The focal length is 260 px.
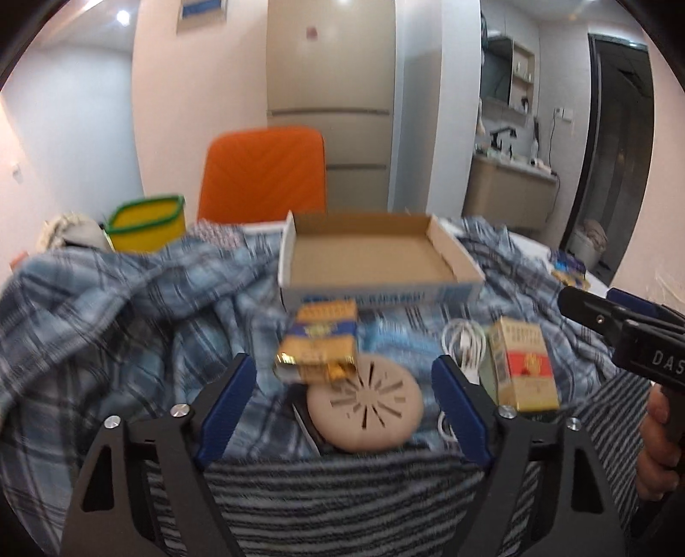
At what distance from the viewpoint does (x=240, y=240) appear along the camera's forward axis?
408mm

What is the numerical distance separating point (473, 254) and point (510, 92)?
188.8cm

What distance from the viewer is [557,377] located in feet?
0.65

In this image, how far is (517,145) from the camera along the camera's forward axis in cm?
149.9

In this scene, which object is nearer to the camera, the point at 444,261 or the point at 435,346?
the point at 435,346

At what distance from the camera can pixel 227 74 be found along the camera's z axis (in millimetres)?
1010

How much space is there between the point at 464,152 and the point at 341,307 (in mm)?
1293

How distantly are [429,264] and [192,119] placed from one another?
1559 millimetres

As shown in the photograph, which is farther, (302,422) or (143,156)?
(143,156)

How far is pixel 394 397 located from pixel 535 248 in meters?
0.52

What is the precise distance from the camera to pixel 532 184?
1.25 meters

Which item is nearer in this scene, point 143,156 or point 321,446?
point 321,446

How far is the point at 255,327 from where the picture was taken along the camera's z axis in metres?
0.24

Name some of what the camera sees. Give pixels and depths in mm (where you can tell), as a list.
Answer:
- grey striped cloth [343, 493]: 112 mm
- orange chair [263, 172]: 613 mm
- round beige disc [366, 407]: 163 mm
- blue plaid shirt [129, 309]
- open cardboard box [368, 257]: 379 mm
- gold-and-blue packet [321, 343]: 185 mm

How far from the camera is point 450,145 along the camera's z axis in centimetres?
108.6

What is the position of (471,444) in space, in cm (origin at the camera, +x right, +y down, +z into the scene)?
(4.1, 5.0, 6.6)

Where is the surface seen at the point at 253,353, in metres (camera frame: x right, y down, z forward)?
(-0.083, 0.064, 0.235)

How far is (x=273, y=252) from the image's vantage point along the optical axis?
0.38m
